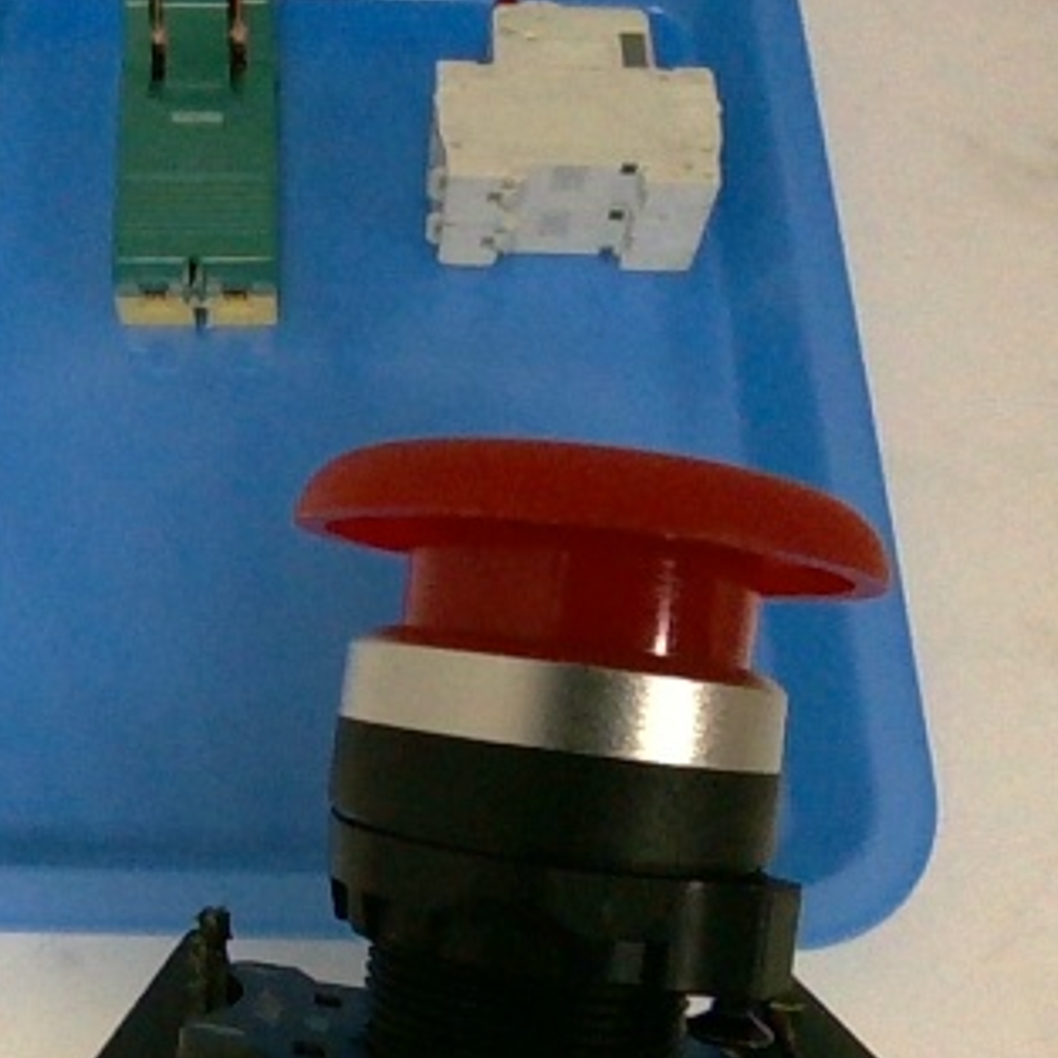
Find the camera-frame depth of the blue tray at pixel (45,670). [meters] 0.326m
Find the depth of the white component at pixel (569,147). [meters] 0.352m
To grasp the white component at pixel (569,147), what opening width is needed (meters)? 0.075m
